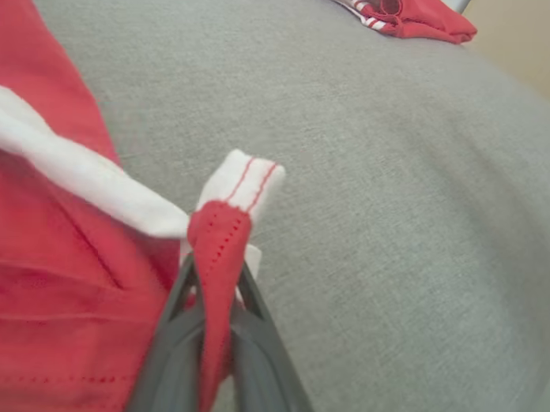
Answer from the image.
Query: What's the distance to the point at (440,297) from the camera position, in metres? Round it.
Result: 0.20 metres.
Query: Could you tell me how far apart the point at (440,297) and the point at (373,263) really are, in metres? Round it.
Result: 0.04 metres.
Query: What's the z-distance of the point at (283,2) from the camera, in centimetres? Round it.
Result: 41 centimetres.
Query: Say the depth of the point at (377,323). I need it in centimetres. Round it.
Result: 17 centimetres.
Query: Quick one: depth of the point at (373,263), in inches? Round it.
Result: 8 inches.
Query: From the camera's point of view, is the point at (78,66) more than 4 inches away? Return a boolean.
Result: True
